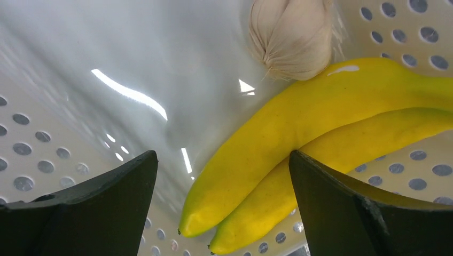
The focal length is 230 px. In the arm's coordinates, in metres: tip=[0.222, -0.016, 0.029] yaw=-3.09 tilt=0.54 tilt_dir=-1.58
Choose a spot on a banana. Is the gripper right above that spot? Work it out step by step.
Banana: pixel (364, 87)
Spot straight below the gripper: (222, 154)
Gap right in the picture: about 0.076 m
Gap up in the picture: about 0.045 m
Picture right, in the arm's axes = (cos(yaw), sin(yaw)) = (cos(-3.09), sin(-3.09)) = (-0.999, -0.052)
Picture up, in the arm's axes = (-sin(yaw), cos(yaw)) = (0.052, -0.999)
Move = gap right * picture right + gap up * picture up = 0.076 * (-0.999, -0.052) + 0.045 * (0.052, -0.999) = (-0.074, -0.049) m
Target = tip + move = (0.222, -0.016) + (-0.074, -0.049) = (0.148, -0.065) m
Distance to move = sqrt((-0.074)^2 + (-0.049)^2) = 0.089 m
Lined up (within 0.02 m)? 0.089 >= 0.02, so no
